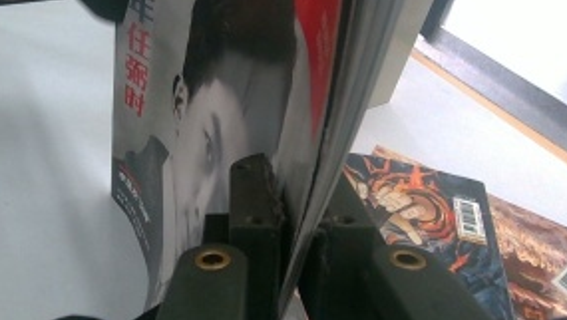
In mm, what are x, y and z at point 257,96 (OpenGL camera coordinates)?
(-7, 17, -116)

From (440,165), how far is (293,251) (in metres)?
0.36

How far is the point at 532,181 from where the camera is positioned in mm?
420

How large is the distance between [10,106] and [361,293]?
1.290ft

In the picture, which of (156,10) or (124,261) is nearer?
(156,10)

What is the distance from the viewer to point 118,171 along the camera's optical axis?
27.7 cm

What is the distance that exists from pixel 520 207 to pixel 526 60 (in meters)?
1.61

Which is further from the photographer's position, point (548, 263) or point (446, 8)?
point (446, 8)

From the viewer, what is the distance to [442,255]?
296 millimetres

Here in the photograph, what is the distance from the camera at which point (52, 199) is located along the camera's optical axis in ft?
1.00

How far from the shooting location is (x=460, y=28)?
189.5cm

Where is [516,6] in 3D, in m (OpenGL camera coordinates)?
(0.859, 0.569, -1.690)

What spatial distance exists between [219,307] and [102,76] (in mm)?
411

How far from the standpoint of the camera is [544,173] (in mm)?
431

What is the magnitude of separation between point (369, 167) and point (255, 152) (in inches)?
9.32

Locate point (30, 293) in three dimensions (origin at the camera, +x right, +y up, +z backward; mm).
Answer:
(-157, -83, -253)

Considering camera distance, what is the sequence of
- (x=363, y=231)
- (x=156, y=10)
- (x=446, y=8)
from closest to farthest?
(x=363, y=231) < (x=156, y=10) < (x=446, y=8)

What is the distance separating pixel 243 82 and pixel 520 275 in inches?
10.64

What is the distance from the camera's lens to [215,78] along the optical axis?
148 mm

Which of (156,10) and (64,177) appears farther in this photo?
(64,177)

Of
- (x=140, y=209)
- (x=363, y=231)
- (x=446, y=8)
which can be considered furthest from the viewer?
(x=446, y=8)

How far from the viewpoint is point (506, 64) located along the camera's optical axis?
5.896 feet

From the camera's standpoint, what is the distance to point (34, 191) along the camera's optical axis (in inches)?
12.07
